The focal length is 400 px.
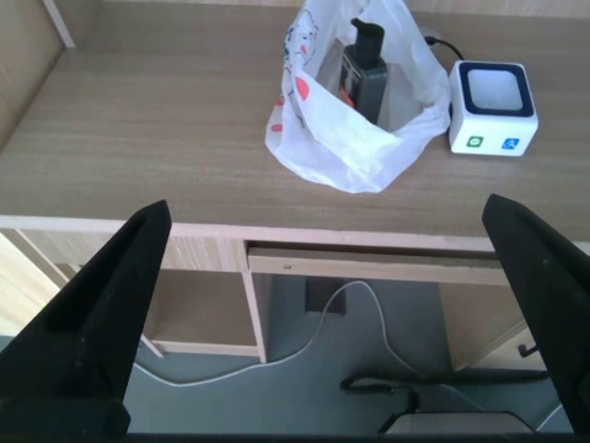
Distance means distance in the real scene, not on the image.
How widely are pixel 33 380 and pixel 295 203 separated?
1.363 ft

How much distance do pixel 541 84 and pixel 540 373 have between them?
80.0 centimetres

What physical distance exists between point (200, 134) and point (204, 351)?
0.690 meters

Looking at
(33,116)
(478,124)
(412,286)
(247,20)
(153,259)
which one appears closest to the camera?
(153,259)

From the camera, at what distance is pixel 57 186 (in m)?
0.481

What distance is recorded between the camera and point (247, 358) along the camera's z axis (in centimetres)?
106.5

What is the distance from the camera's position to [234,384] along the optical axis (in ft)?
3.368

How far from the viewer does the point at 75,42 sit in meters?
0.638

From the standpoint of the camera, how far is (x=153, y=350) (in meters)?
1.009

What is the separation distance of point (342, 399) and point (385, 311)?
273 millimetres

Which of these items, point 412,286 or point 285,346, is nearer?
point 285,346

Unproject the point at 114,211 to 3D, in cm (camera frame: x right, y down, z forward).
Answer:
(-20.8, -1.1, 46.3)

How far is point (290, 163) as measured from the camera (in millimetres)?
462

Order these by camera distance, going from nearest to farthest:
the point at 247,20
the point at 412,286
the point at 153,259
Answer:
1. the point at 153,259
2. the point at 247,20
3. the point at 412,286

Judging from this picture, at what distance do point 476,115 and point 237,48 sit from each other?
37.9 cm

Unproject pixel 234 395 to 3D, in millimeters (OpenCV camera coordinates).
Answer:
(-154, 440, 1010)

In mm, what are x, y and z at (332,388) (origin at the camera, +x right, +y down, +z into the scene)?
(95, 426, 1028)

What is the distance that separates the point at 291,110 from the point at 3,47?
39.2 cm

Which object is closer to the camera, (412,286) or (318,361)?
(318,361)

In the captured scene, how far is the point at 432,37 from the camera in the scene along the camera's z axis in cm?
67.8

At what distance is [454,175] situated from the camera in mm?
514

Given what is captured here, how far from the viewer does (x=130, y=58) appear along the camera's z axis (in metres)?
0.630

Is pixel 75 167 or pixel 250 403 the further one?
pixel 250 403
